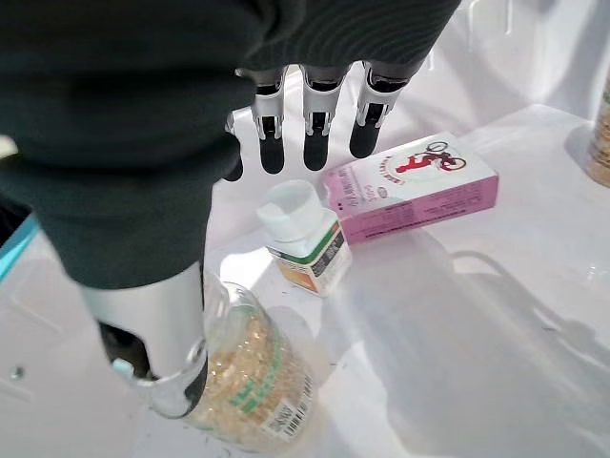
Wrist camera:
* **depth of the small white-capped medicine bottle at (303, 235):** 16.6 centimetres
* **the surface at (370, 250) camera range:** 19.8 centimetres
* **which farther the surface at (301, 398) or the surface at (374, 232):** the surface at (374, 232)
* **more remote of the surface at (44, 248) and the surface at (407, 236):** the surface at (407, 236)
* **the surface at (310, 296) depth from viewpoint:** 19.2 centimetres
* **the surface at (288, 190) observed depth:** 17.2 centimetres
